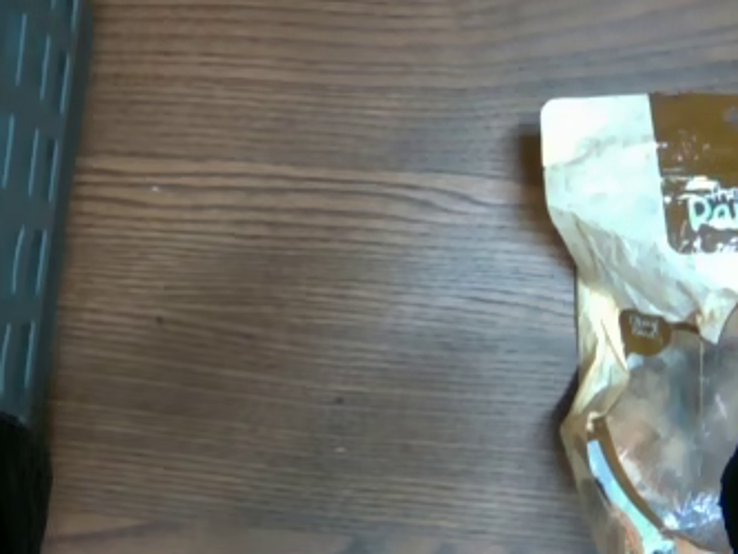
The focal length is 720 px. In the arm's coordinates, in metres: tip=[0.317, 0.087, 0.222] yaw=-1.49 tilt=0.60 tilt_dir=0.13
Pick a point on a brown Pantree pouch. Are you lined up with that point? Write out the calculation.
Brown Pantree pouch: at (719, 191)
Where the gripper would land if lowered straight down: (393, 353)
Gap right in the image: about 0.125 m
Gap up in the image: about 0.065 m
Image right, in the arm's axes = (cos(yaw), sin(yaw)) = (cos(-1.49), sin(-1.49)) = (0.081, -0.997)
Image up, in the arm's axes = (-sin(yaw), cos(yaw)) = (0.997, 0.081)
Move = gap right * image right + gap up * image up = 0.125 * (0.081, -0.997) + 0.065 * (0.997, 0.081) = (0.075, -0.119) m
Goal = tip + move = (0.317, 0.087) + (0.075, -0.119) = (0.392, -0.032) m
Length of the move = sqrt(0.075^2 + (-0.119)^2) = 0.141 m
Lined up (within 0.02 m)? 0.141 >= 0.02, so no
